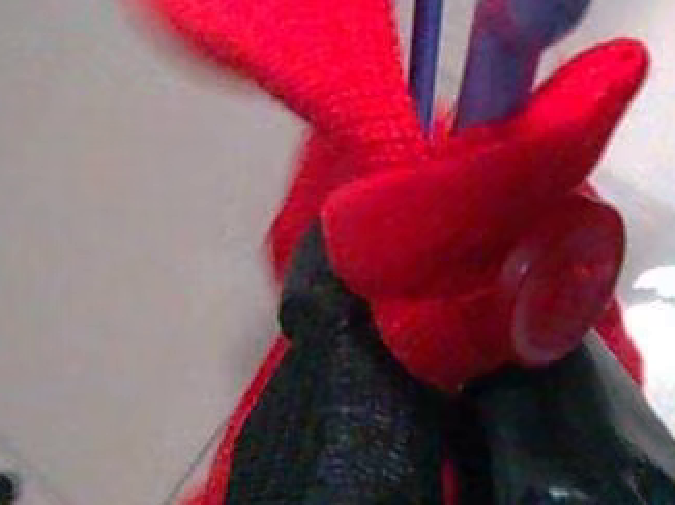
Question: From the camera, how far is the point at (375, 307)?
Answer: Somewhere near 0.065 m.

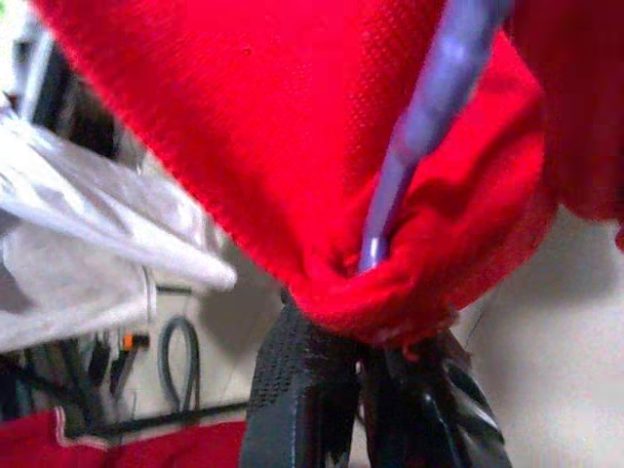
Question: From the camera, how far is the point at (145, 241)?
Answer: Somewhere near 0.535 m.

